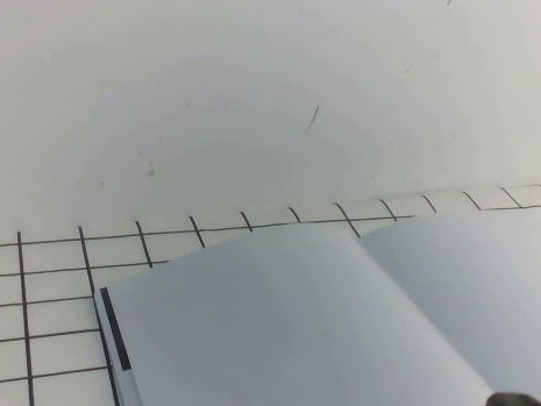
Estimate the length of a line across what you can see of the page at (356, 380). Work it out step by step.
Actual size ≈ 21.5 cm
Endpoints: (135, 380), (481, 380)
Size in the image = 481 − 135 = 346 px
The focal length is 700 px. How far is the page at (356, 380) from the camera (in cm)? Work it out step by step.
Distance from the camera = focal length × actual size / size in the image = 700 × 21.5 / 346 = 43.5 cm
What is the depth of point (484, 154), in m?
0.68
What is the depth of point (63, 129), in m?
0.53
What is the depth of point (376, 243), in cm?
56.8
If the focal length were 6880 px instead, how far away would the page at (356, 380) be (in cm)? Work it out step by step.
Distance from the camera = focal length × actual size / size in the image = 6880 × 21.5 / 346 = 427.5 cm
